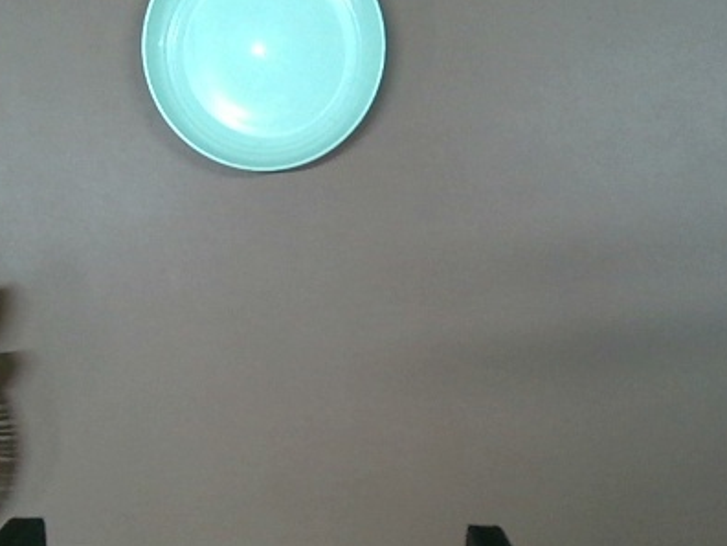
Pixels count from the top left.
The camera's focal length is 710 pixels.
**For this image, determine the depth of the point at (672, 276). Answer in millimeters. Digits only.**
647

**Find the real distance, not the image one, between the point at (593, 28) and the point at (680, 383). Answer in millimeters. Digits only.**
318

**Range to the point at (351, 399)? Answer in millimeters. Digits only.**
635

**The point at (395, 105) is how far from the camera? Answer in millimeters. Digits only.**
616

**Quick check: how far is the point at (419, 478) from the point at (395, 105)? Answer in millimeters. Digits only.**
331

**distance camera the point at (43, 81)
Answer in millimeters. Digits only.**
591

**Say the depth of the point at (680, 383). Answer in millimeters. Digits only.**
655

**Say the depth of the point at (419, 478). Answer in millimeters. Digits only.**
645

